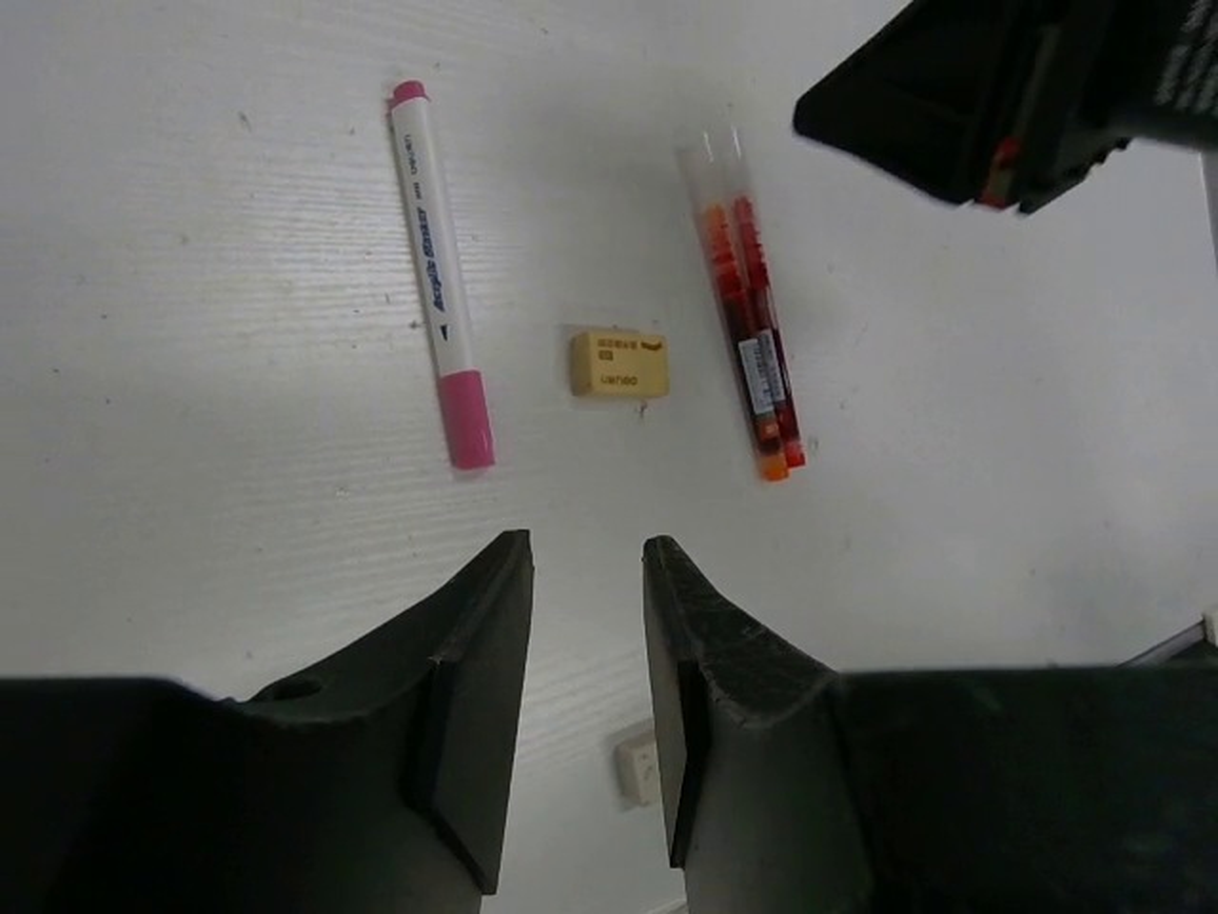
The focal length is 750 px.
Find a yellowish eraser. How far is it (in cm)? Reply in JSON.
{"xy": [615, 362], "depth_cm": 25.5}
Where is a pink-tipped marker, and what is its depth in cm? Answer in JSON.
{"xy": [463, 395], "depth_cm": 23.2}
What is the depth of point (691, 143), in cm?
29.8
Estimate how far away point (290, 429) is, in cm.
21.1
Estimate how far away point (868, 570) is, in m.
0.34
